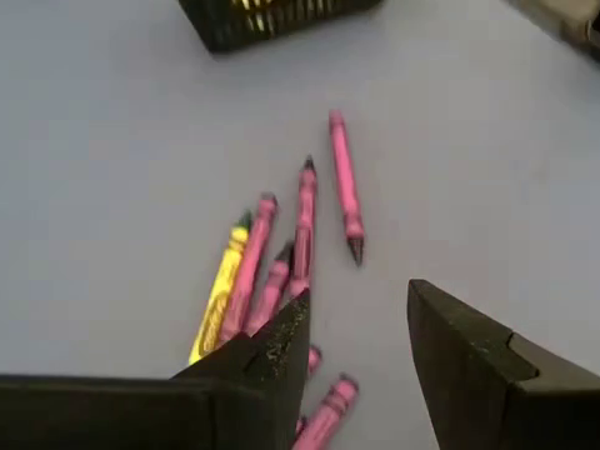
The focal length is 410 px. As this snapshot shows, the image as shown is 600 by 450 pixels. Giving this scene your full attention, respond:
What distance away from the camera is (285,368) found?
6.7 cm

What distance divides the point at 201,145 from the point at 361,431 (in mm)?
168

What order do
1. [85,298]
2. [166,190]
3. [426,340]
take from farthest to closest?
[166,190] > [85,298] > [426,340]

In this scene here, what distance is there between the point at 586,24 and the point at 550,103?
5.6 cm

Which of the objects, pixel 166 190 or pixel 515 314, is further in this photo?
pixel 166 190

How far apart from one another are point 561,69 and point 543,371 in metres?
0.242

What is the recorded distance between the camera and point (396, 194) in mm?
199

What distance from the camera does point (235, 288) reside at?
174 millimetres

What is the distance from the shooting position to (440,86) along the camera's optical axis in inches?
9.35

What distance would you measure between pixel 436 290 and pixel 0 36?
38.3 cm

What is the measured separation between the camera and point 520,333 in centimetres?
15.6

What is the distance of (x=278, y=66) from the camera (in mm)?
264

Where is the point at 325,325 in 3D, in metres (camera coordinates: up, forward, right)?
(-0.042, 0.167, 0.011)

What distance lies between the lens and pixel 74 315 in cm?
18.4

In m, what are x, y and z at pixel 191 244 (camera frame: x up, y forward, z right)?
(-0.009, 0.197, -0.052)

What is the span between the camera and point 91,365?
170 mm

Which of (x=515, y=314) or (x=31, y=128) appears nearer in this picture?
(x=515, y=314)

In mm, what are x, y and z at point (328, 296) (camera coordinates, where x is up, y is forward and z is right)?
(-31, 174, 12)

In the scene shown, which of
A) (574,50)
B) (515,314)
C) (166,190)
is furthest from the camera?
(574,50)

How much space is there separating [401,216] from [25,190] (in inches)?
8.10

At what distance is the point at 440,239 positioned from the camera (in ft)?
0.600

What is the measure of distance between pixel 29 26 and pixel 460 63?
32.7 centimetres

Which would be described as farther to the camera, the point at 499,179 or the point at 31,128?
the point at 31,128
